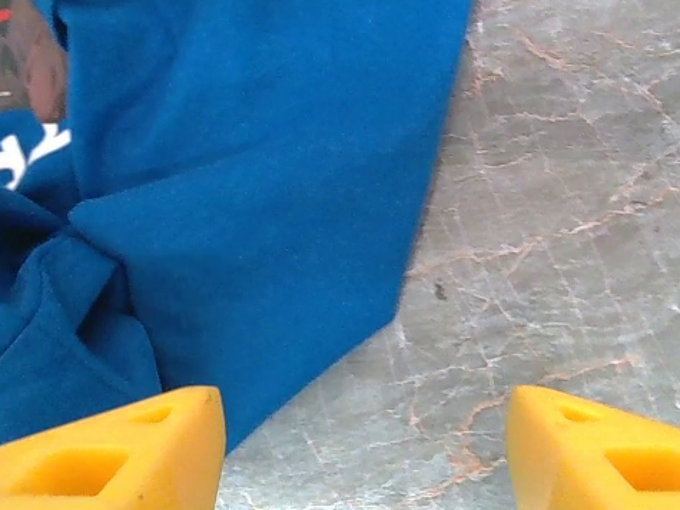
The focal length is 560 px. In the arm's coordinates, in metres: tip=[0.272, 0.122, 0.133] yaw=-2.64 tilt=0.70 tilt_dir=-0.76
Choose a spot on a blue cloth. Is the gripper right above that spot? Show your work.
Blue cloth: at (259, 19)
Where the gripper would land: (444, 362)
Gap right in the image ≈ -0.066 m
Gap up in the image ≈ 0.132 m
Image right, in the arm's axes = (cos(yaw), sin(yaw)) = (cos(-2.64), sin(-2.64)) = (-0.877, -0.481)
Image up, in the arm's axes = (-sin(yaw), cos(yaw)) = (0.481, -0.877)
Move = gap right × image right + gap up × image up = -0.066 × (-0.877, -0.481) + 0.132 × (0.481, -0.877) = (0.121, -0.084) m
New position = tip + move = (0.272, 0.122) + (0.121, -0.084) = (0.393, 0.038) m
Distance to move = √(0.121² + (-0.084)²) = 0.147 m
Lined up (within 0.02 m)? 0.147 ≥ 0.02, so no
